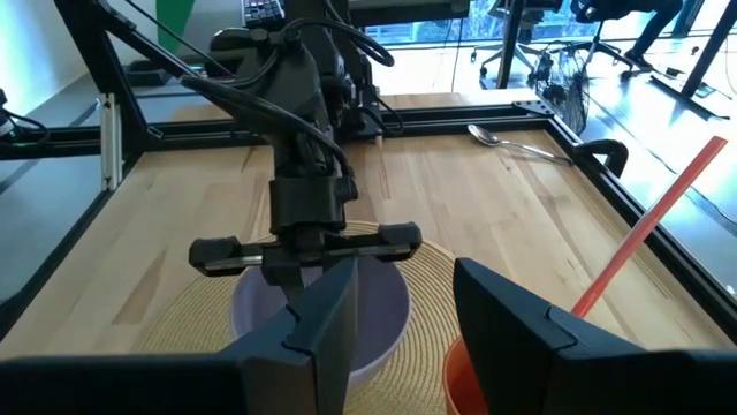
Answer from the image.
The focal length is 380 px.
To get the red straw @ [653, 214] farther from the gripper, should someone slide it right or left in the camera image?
right

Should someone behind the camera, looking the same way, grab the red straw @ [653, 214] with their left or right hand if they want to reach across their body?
left

